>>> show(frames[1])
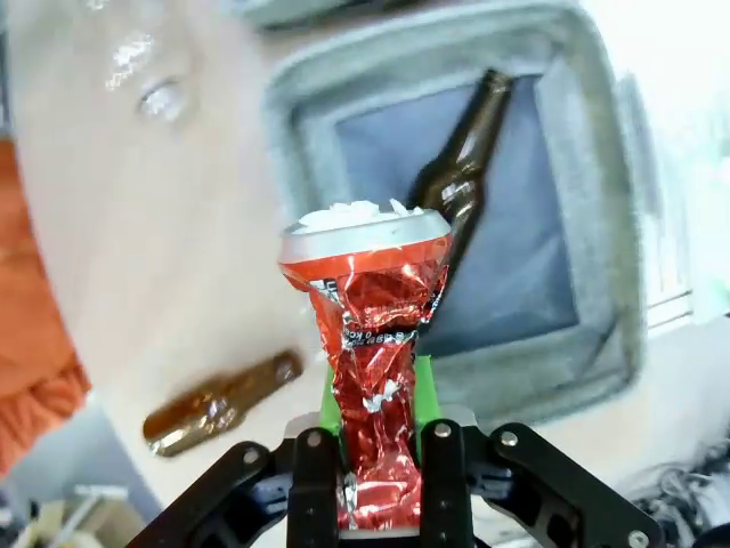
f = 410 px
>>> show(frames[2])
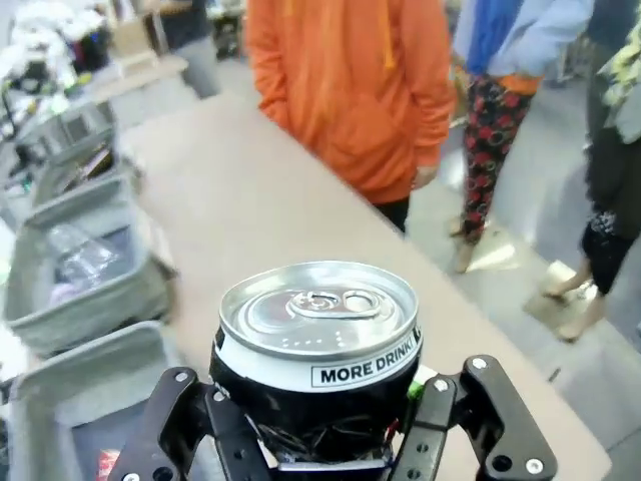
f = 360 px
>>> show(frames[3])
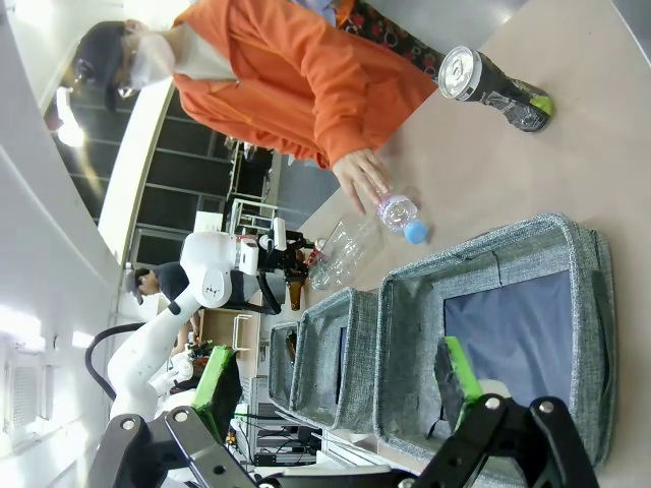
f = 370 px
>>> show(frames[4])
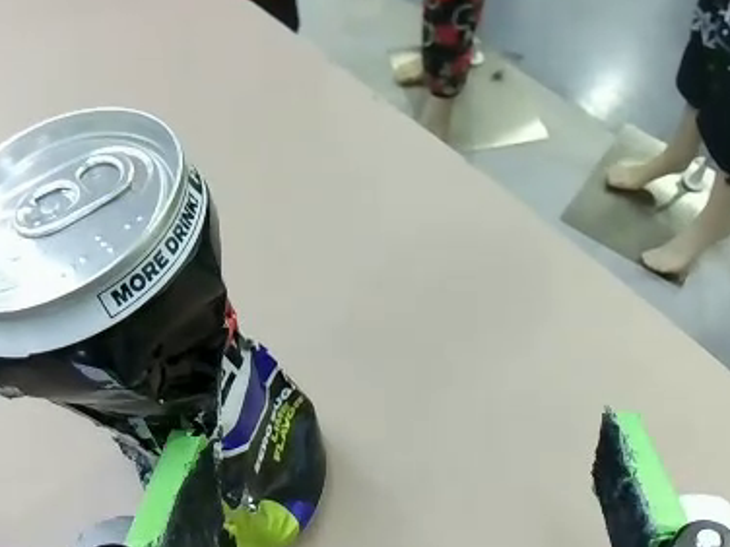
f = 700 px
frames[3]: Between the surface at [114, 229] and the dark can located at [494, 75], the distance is 5574 millimetres.
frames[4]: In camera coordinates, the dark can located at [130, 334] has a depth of 107 millimetres.
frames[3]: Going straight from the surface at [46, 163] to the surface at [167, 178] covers 2927 millimetres.
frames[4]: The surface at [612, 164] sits 1584 millimetres from the camera.
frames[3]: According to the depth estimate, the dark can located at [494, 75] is 293 millimetres from the camera.
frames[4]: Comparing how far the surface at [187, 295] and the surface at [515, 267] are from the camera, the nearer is the surface at [187, 295].
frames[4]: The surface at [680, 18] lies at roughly 1971 millimetres from the camera.
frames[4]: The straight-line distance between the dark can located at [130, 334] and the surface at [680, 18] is 2280 millimetres.
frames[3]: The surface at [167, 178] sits 5311 millimetres from the camera.
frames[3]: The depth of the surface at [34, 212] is 2289 millimetres.
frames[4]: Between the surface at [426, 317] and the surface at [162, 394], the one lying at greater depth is the surface at [426, 317].
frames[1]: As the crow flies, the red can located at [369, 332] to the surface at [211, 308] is 291 millimetres.
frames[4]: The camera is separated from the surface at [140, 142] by 118 millimetres.
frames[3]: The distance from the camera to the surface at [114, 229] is 4808 millimetres.
